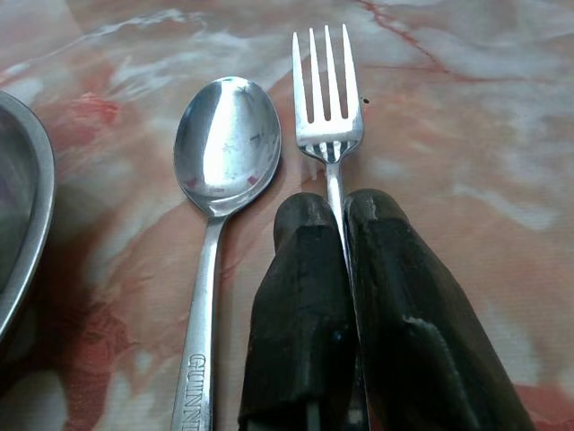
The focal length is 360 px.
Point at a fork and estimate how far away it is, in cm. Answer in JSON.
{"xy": [326, 139], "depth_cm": 13.2}
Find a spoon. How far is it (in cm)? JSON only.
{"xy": [228, 139], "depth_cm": 12.4}
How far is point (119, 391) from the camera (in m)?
0.10
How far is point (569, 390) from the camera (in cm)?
8.4
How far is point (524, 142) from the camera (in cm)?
13.3
